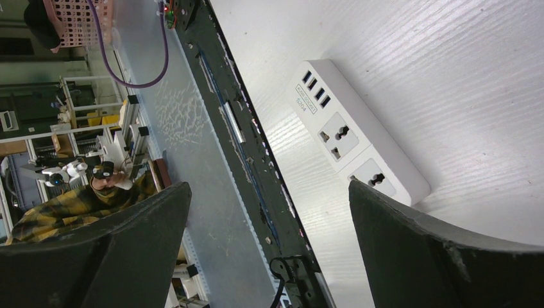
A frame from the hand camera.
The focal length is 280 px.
real distance the surface at (446, 54) to the surface at (308, 213): 8.8 in
camera distance the surface at (383, 107) minus the surface at (532, 130): 2.8 in
the surface at (93, 116) depth value: 159.5 in
farther from camera (the surface at (361, 239) vs the surface at (308, 213)): the surface at (308, 213)
spatial distance the surface at (361, 239) to the surface at (532, 130): 5.3 in
measured distance the surface at (517, 171) to the surface at (93, 116): 188.6 in
estimated depth of the surface at (517, 171): 7.0 in
